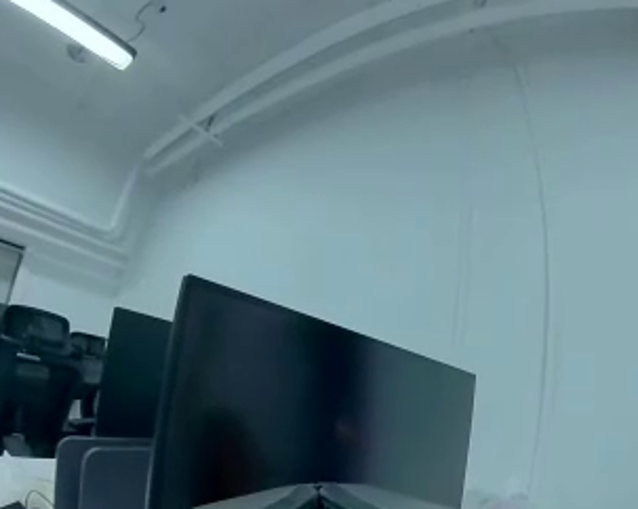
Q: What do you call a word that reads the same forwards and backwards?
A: It is called a palindrome.
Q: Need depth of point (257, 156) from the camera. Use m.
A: 2.51
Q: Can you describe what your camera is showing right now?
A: I'm looking up at an indoor room with dark monitors in front of a pale wall, black chairs to the left, and pipes and a lit lamp near the ceiling.
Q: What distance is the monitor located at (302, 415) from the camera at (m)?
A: 0.27
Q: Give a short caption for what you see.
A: Dark screens in a pale-walled office
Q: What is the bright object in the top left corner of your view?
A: It is a long, lit ceiling light.
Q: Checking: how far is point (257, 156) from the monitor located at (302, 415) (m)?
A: 2.47
